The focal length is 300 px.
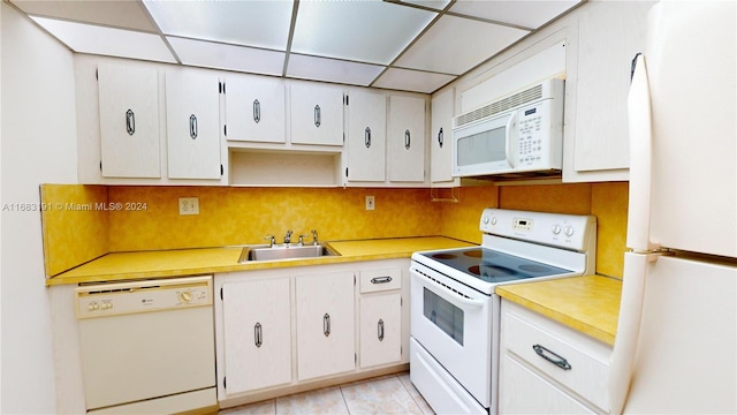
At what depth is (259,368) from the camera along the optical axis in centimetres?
182

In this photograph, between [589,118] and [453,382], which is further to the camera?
[453,382]

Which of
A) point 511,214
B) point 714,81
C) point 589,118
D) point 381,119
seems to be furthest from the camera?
point 381,119

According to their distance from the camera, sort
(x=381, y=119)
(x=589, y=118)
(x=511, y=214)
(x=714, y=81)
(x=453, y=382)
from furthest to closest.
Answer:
(x=381, y=119), (x=511, y=214), (x=453, y=382), (x=589, y=118), (x=714, y=81)

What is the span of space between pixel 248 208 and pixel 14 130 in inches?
47.8

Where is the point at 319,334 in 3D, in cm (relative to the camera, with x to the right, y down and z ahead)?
(-31, 81, 194)

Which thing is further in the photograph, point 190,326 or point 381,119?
point 381,119

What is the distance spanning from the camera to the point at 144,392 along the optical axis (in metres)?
1.64

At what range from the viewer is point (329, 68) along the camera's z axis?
6.25ft

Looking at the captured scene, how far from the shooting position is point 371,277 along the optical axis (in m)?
2.02

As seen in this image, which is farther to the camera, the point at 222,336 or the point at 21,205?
the point at 222,336

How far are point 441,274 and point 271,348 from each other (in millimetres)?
1115

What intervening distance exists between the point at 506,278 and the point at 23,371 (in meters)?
2.20

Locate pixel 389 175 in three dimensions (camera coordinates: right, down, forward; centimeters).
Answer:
(16, -24, 232)

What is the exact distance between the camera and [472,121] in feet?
5.84

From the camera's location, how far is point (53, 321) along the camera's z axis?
1516mm

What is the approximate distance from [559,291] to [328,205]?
169 cm

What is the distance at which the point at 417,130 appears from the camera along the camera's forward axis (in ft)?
7.79

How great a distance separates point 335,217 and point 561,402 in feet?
6.00

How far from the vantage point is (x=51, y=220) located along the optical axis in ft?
4.91

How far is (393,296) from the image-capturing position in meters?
2.07

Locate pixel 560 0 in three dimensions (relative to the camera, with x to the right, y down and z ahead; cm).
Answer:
(79, -85, 125)

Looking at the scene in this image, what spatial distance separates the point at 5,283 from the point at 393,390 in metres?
2.01
